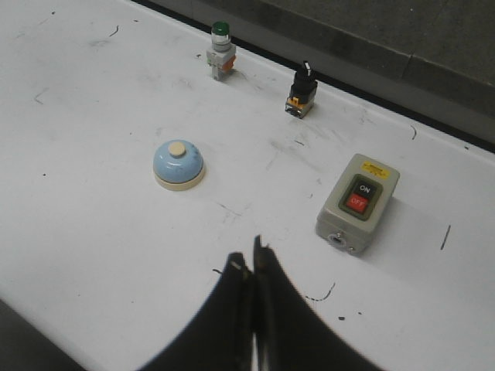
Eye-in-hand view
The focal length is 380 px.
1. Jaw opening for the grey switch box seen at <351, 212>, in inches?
2.2 inches.
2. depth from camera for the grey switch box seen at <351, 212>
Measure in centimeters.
38.6 centimeters.
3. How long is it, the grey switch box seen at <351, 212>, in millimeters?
106 millimeters.
